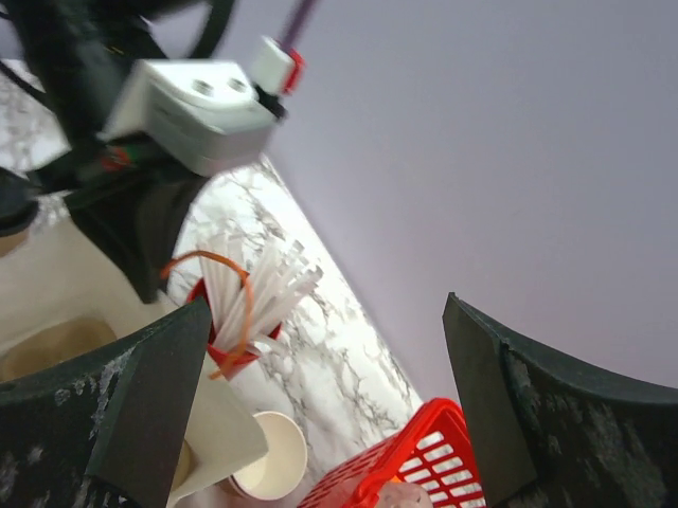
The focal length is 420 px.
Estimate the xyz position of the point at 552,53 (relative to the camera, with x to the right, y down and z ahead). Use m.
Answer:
(0.237, -0.228, 0.463)

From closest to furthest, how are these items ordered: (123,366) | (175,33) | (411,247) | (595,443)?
(595,443)
(123,366)
(411,247)
(175,33)

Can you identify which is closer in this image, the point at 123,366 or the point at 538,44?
the point at 123,366

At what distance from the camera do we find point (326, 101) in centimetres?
69.8

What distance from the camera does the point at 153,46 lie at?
0.754 feet

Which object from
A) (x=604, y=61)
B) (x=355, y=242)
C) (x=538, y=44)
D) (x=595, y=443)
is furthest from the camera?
(x=355, y=242)

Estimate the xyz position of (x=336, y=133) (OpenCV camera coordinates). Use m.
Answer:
(-0.009, -0.207, 0.702)

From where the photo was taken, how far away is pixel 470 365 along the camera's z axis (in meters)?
0.121

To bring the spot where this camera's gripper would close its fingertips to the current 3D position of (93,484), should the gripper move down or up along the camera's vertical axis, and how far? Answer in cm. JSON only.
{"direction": "down", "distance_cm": 2.5}

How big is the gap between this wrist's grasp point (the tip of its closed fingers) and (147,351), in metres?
0.063

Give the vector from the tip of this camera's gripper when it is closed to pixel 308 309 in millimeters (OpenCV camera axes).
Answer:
(-49, 69, 542)

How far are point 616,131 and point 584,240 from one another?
0.412ft

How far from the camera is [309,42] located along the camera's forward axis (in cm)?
68.8

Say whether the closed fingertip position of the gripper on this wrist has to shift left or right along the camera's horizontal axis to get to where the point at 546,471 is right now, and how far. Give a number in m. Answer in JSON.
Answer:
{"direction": "right", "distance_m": 0.044}

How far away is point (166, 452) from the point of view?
0.113m

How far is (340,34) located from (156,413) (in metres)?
0.662

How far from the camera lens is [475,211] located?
1.877 feet

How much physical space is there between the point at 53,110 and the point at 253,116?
120mm

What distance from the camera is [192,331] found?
0.133 m

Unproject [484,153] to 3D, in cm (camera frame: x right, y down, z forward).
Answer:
(18.7, -13.4, 54.3)

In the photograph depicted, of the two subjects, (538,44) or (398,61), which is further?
(398,61)

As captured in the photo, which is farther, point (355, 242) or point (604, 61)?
point (355, 242)

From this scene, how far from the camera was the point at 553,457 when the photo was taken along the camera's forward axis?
0.074 meters

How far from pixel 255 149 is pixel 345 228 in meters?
0.556

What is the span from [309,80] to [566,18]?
401mm

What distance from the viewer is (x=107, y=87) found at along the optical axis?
0.681ft
